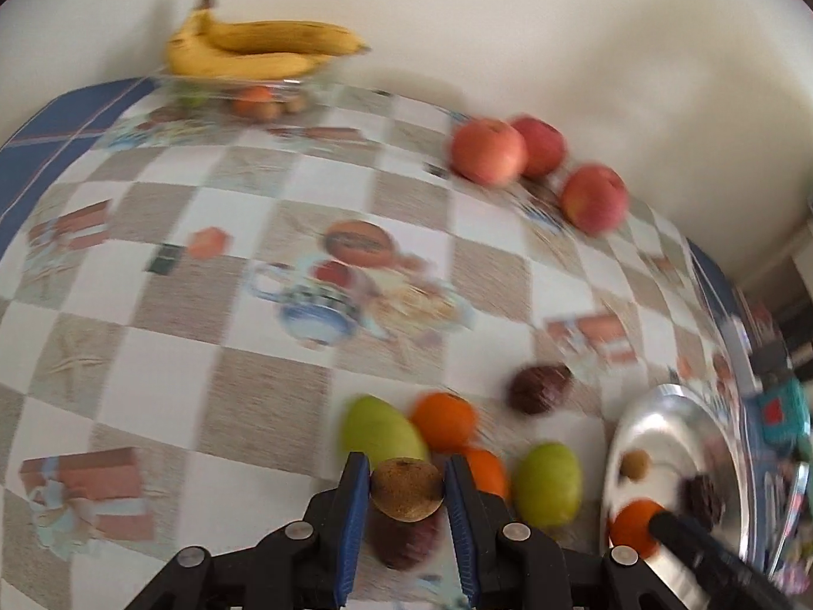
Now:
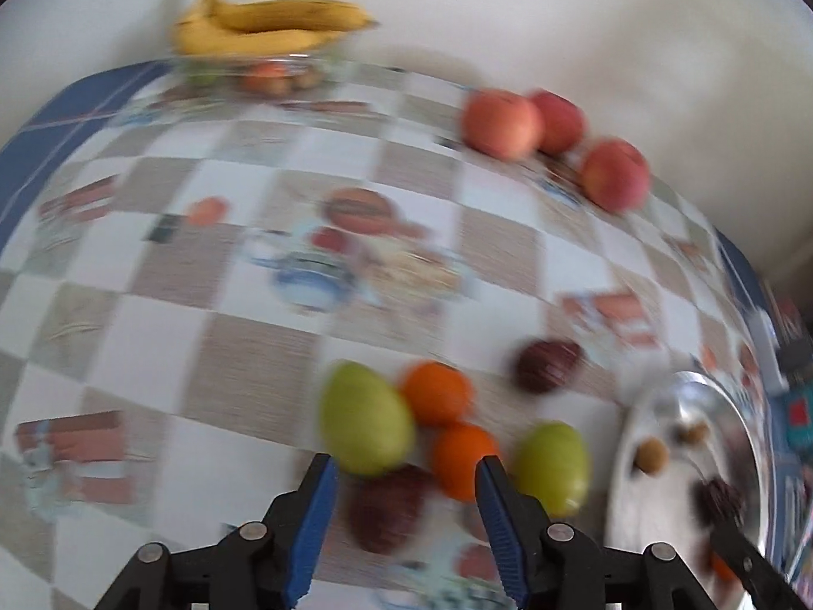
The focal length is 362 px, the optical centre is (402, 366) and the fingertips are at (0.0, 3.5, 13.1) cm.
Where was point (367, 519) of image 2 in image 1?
[388, 539]
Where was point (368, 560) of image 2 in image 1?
[389, 576]
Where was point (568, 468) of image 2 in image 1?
[563, 481]
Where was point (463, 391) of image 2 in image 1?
[469, 418]
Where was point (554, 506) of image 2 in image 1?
[551, 518]
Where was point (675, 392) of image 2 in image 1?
[655, 404]
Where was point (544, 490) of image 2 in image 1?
[542, 503]
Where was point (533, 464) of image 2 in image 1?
[531, 480]
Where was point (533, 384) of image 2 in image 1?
[527, 406]
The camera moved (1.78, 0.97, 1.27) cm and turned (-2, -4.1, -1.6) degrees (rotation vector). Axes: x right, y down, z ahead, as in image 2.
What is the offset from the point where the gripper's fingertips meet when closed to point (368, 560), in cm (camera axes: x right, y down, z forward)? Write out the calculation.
In image 1: (389, 576)
Lens distortion: significant, but it mostly cancels in the depth
Corrected for the turn = (389, 576) rotated by (2, 4.1, 1.6) degrees = (409, 559)
Parallax in x = 409 − 368 = 41 px
Pixels from centre = 409 − 402 = 7 px
Depth = (focal length × move right − pixels from centre × move ahead) / parallax = (362 × 1.78 − 7 × 1.27) / 41 = (644.36 − 8.89) / 41 = 635.47 / 41 = 15.5 cm
Right of the camera ≈ -1.6 cm
Down from the camera ≈ 9.3 cm
Offset = (right, down, depth) − fingertips = (-1.6, 9.3, 15.5) − (0.0, 3.5, 13.1) = (-1.6, 5.8, 2.4) cm
Would the fingertips close on that exact spot? no
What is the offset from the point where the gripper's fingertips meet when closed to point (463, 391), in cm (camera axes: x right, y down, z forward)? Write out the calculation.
In image 1: (469, 418)
Lens distortion: small
Corrected for the turn = (469, 418) rotated by (2, 4.1, 1.6) degrees = (494, 408)
Parallax in x = 494 − 463 = 31 px
Pixels from centre = 494 − 402 = 92 px
Depth = (focal length × move right − pixels from centre × move ahead) / parallax = (362 × 1.78 − 92 × 1.27) / 31 = (644.36 − 116.84) / 31 = 527.52 / 31 = 17.0 cm
Right of the camera = (x − centre x) × depth / focal length = (463 − 402) × 17.0 / 362 = 2.9 cm
Down from the camera = (y − centre y) × depth / focal length = (391 − 366) × 17.0 / 362 = 1.2 cm
Offset = (right, down, depth) − fingertips = (2.9, 1.2, 17.0) − (0.0, 3.5, 13.1) = (2.9, -2.3, 3.9) cm
Would the fingertips close on that exact spot? no
